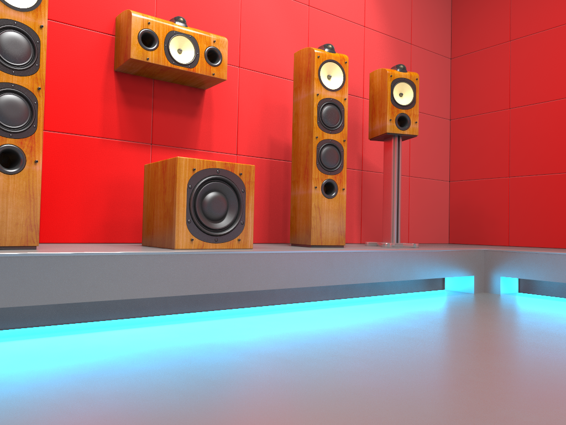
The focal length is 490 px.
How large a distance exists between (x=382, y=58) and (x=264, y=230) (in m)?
1.58

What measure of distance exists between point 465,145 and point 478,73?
0.56 m

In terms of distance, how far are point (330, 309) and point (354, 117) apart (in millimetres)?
1641

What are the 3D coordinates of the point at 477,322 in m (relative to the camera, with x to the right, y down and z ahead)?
(0.74, 0.42, 1.86)

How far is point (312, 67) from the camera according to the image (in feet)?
8.12

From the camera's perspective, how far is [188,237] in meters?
1.92

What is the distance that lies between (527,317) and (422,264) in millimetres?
594

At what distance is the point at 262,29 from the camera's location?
113 inches

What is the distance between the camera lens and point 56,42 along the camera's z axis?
2211mm

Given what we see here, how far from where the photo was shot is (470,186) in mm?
3804

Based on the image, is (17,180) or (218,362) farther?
(17,180)

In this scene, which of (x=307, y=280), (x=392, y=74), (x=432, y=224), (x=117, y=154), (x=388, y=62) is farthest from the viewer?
(x=432, y=224)

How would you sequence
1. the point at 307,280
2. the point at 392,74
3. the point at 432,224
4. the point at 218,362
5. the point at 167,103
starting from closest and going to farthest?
the point at 218,362 < the point at 307,280 < the point at 167,103 < the point at 392,74 < the point at 432,224

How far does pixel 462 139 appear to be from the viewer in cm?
387

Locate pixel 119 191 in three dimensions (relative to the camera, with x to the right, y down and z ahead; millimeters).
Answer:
(-792, -103, 2369)

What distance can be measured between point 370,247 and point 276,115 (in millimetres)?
973

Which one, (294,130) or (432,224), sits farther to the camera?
(432,224)

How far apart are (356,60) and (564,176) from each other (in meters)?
1.58

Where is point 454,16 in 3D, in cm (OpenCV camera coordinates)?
(139, -159, 398)

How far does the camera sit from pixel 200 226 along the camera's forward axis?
1.94 metres

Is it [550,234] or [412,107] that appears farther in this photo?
[550,234]

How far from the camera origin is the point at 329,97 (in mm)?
2486

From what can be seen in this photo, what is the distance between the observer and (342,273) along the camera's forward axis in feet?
7.09
